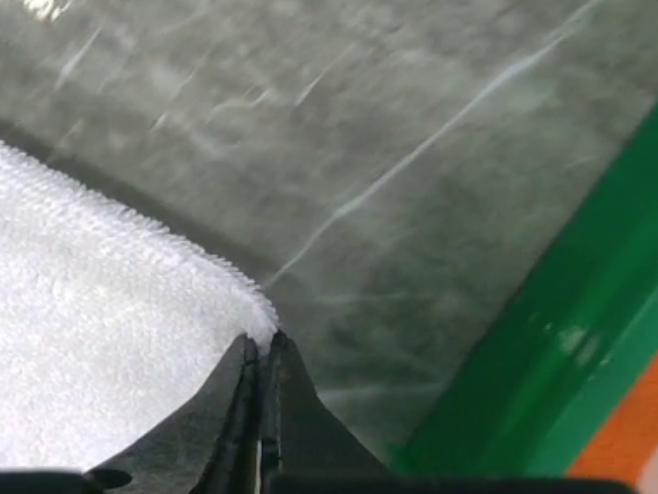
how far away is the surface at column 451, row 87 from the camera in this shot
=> About 7.3 in
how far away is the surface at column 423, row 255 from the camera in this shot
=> About 7.7 in
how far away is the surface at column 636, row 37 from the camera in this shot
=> About 7.6 in
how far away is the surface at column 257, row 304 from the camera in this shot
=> About 6.6 in
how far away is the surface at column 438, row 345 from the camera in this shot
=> About 8.0 in
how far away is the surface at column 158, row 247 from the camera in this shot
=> About 6.5 in
